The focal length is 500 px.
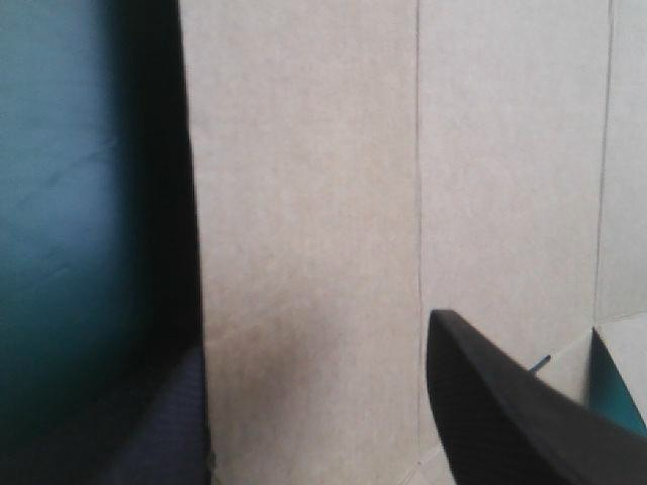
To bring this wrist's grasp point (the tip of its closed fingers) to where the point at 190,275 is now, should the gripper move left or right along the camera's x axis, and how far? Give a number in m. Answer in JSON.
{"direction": "left", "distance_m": 0.031}

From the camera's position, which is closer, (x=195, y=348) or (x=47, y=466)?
(x=47, y=466)

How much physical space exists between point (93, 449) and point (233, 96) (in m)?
0.070

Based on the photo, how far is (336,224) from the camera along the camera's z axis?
0.134 m

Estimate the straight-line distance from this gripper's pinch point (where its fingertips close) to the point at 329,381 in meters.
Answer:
0.022

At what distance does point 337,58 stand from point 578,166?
170mm

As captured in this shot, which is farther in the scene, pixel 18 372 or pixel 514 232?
pixel 514 232

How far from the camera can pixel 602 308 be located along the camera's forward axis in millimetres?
284

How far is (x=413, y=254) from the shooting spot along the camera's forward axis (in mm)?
162

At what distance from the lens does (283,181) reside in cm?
11.9

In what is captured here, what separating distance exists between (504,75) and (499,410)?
148 mm

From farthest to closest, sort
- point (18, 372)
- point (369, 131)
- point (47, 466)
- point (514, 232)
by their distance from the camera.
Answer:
point (514, 232)
point (369, 131)
point (18, 372)
point (47, 466)

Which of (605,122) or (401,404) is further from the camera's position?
(605,122)

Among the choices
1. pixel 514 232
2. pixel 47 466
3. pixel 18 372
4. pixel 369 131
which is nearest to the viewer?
pixel 47 466

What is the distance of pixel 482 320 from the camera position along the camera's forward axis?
0.652 feet

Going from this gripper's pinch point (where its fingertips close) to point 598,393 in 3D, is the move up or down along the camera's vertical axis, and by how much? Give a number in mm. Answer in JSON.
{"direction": "down", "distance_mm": 66}

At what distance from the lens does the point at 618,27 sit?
0.257 metres

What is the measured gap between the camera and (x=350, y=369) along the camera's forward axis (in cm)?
14.3

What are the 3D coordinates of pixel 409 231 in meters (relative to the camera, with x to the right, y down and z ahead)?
(0.029, 0.004, 0.159)

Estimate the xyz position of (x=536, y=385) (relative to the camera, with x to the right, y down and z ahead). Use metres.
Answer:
(0.036, 0.028, 0.083)

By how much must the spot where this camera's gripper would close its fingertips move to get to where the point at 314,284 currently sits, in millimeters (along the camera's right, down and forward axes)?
(-3, -14, 9)

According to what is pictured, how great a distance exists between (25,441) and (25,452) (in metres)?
0.032

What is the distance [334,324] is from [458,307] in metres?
0.068

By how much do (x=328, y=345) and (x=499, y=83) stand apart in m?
0.120

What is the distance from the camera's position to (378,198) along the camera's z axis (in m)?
0.146

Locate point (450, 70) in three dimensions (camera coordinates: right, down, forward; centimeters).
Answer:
(4.3, -4.9, 16.6)

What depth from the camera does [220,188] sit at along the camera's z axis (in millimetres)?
106
